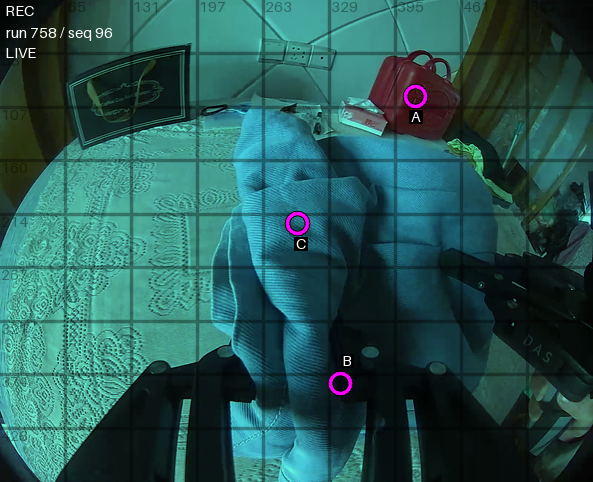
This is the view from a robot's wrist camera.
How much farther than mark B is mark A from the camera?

About 377 millimeters

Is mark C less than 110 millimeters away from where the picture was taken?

Yes

